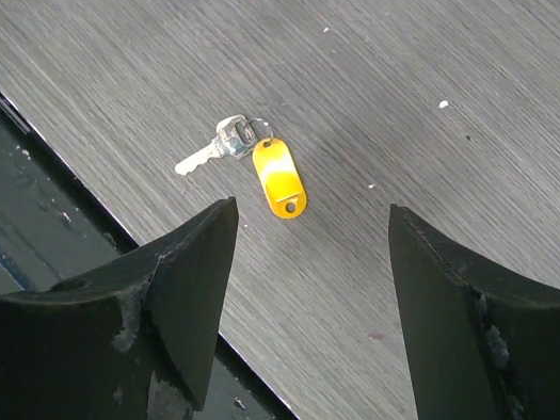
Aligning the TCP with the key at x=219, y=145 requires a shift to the left.
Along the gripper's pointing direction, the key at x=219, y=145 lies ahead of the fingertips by 3.3 inches.
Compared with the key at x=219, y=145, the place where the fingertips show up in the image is lower.
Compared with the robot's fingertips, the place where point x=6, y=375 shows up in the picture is lower.
